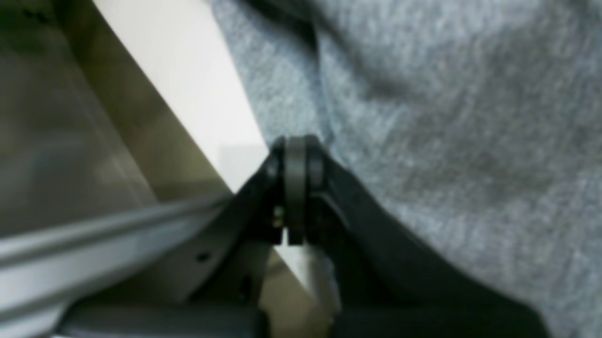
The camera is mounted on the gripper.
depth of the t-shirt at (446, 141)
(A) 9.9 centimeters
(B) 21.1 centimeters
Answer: A
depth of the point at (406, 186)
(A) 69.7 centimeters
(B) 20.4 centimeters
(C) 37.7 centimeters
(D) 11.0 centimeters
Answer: D
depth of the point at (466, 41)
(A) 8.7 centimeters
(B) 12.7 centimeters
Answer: A
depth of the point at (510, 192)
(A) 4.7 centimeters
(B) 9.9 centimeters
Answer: B
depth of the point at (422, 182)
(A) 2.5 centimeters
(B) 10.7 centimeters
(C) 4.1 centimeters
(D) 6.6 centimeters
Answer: B
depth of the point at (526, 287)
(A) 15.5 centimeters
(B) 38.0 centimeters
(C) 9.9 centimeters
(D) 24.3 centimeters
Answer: C
